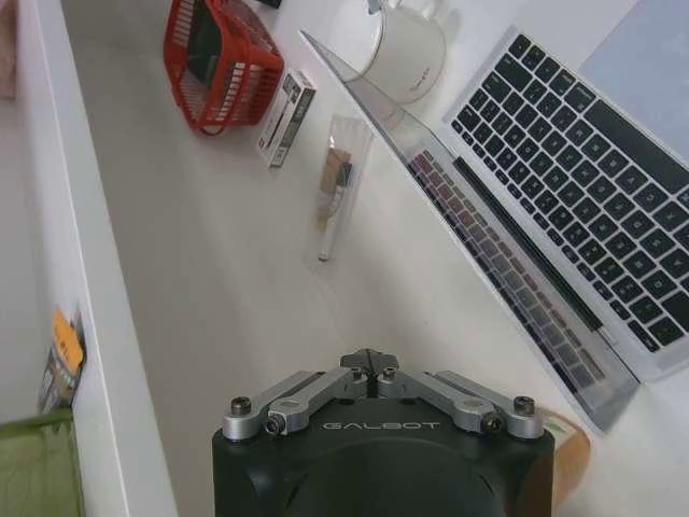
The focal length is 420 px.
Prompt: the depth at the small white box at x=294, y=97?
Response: 55.5 centimeters

